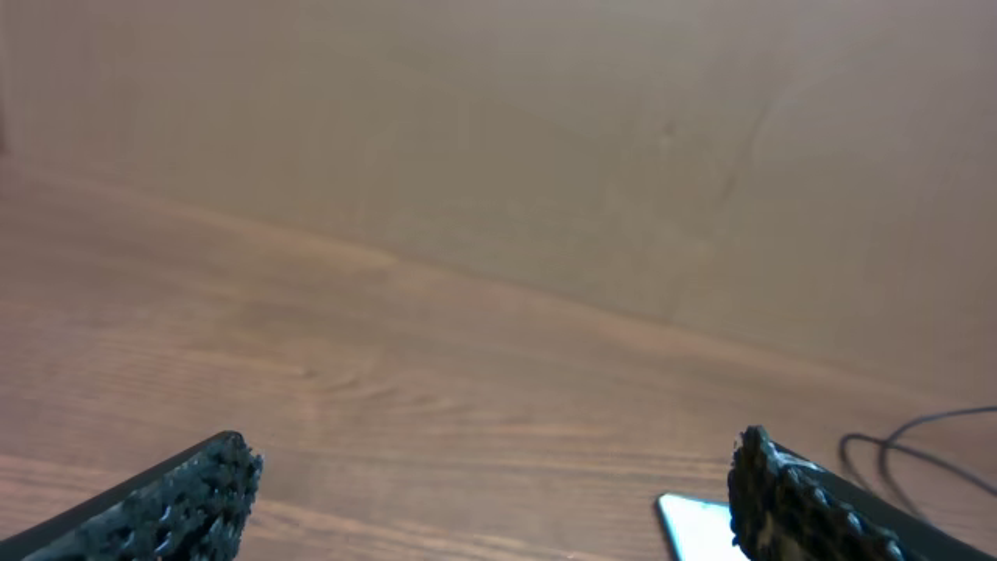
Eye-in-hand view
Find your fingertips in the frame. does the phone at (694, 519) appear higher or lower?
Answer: lower
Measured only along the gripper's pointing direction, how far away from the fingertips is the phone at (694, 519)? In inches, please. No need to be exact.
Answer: 7 in
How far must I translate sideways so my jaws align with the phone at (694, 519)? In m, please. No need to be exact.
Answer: 0.14 m to the right
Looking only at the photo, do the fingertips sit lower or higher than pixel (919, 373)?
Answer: lower
